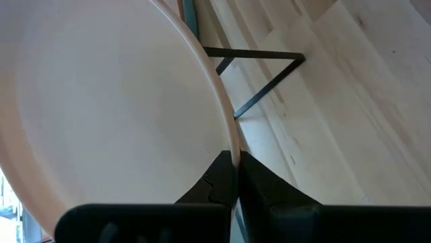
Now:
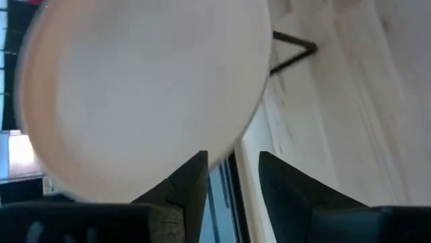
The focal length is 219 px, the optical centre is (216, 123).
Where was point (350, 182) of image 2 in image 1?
[372, 182]
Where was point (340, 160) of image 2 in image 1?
[355, 161]
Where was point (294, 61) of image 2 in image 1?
[287, 74]
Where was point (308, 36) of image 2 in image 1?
[294, 48]
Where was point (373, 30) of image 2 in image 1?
[351, 30]
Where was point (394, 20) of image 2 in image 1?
[368, 17]
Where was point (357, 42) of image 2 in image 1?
[340, 44]
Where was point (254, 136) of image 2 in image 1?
[265, 154]
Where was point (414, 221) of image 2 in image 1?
on the gripper
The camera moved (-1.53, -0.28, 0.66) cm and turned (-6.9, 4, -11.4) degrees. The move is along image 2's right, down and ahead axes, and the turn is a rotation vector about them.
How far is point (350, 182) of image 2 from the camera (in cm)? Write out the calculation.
Match in image 1: (372, 182)
Lens distortion: small
With the camera's turn undone = (372, 182) rotated by (6.9, -4, 11.4) degrees = (335, 179)
Shift in x = 335 - 350 = -15 px
Pixels from centre = 335 - 216 = 119 px
Depth = (focal length × move right - pixels from centre × move ahead) / shift = (219 × (-1.53) - 119 × 0.66) / (-15) = (-335.07 - 78.54) / (-15) = -413.61 / (-15) = 27.6 cm
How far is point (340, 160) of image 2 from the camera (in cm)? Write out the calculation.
Match in image 1: (355, 161)
Lens distortion: small
With the camera's turn undone = (355, 161) rotated by (6.9, -4, 11.4) degrees = (325, 157)
Shift in x = 325 - 340 = -15 px
Pixels from centre = 325 - 216 = 109 px
Depth = (focal length × move right - pixels from centre × move ahead) / shift = (219 × (-1.53) - 109 × 0.66) / (-15) = (-335.07 - 71.94) / (-15) = -407.01 / (-15) = 27.1 cm
